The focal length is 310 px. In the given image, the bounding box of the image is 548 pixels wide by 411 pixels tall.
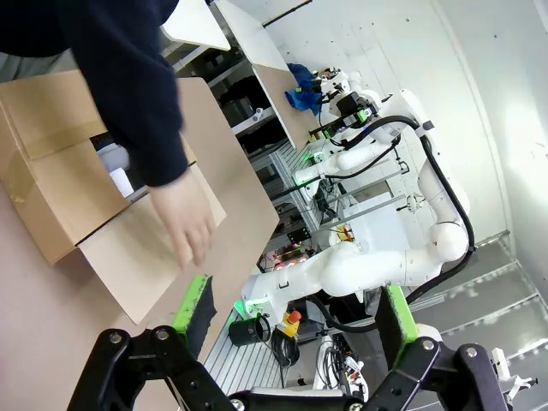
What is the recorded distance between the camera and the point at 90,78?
274 mm

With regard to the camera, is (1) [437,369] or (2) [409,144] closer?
(1) [437,369]

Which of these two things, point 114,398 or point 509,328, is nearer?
point 114,398

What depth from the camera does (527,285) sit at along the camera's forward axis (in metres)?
2.382

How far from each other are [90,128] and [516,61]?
2.579m

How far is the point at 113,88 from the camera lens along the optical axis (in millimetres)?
284

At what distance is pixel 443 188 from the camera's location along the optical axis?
2.257ft

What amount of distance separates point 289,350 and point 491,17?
2623mm

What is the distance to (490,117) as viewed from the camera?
249.9 centimetres

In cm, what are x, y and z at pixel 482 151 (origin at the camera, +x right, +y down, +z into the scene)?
(221.9, -62.8, 275.7)

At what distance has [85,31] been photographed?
0.240 metres

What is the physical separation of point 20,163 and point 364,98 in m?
0.751

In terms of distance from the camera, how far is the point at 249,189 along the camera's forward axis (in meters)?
1.023

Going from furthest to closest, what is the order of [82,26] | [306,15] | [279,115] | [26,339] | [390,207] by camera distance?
[306,15] → [390,207] → [279,115] → [26,339] → [82,26]

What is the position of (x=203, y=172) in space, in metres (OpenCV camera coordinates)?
(-0.191, -0.101, 0.820)

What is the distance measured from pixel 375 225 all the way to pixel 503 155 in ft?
6.090

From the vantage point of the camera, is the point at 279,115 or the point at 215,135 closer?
the point at 215,135

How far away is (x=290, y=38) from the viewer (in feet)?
9.248

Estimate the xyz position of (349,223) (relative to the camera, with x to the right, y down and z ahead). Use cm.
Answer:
(52.3, 9.6, 211.1)

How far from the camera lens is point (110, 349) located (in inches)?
3.35

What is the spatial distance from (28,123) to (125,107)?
15.4 cm

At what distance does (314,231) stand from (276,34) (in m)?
2.108

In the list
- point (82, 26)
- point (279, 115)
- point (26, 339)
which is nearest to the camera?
point (82, 26)
